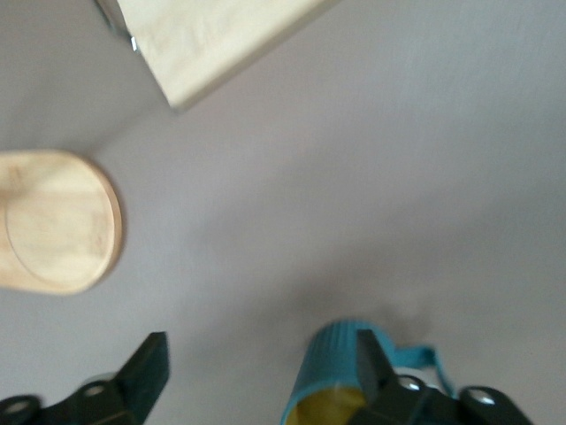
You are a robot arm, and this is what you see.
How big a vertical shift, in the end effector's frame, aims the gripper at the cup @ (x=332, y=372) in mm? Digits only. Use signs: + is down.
39
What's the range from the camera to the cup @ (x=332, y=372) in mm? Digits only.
204
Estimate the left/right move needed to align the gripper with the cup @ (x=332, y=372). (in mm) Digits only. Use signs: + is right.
39
